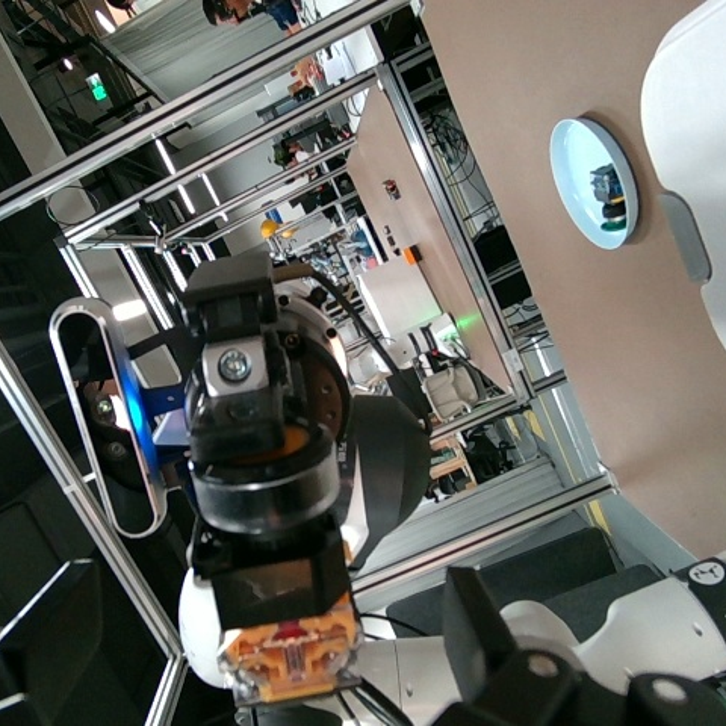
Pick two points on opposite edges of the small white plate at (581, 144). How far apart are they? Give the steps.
Physical size ≈ 17.4 cm
Edge pixels: (574, 119), (617, 247)
Apparent size = √((617 − 574)² + (247 − 119)²) = 135 px
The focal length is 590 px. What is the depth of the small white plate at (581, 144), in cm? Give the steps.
Distance = focal length × physical size ÷ apparent size = 590 × 17.4 ÷ 135 = 76.0 cm
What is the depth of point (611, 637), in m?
0.683
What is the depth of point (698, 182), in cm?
34.6
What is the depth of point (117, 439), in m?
0.292
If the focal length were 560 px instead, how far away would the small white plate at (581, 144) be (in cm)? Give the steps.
Distance = focal length × physical size ÷ apparent size = 560 × 17.4 ÷ 135 = 72.2 cm
